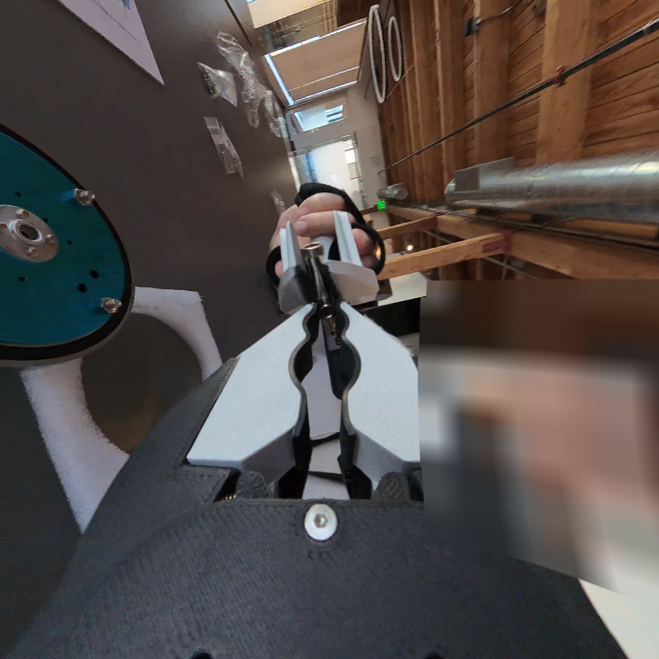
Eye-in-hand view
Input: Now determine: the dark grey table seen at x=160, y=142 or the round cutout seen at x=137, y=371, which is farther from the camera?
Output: The dark grey table.
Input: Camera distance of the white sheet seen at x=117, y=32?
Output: 21.7 centimetres.
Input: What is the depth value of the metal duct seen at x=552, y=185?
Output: 192.9 centimetres.
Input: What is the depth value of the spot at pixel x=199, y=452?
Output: 6.6 centimetres.
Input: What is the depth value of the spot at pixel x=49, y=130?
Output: 14.6 centimetres.
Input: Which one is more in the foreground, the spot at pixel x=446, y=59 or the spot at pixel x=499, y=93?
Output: The spot at pixel x=499, y=93.
